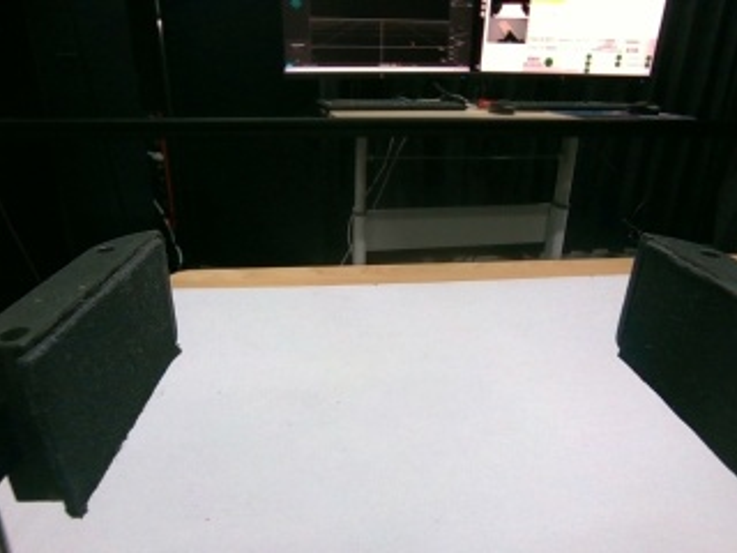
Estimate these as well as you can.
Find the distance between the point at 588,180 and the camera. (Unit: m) About 2.36 m from the camera.
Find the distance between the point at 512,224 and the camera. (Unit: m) About 1.97 m from the camera.
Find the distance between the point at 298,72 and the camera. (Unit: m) About 1.60 m from the camera.
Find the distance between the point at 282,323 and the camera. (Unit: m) About 0.37 m from the camera.
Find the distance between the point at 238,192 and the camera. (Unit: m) About 2.11 m from the camera.
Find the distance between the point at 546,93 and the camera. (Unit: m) About 1.90 m from the camera.
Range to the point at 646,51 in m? 1.72 m from the camera.
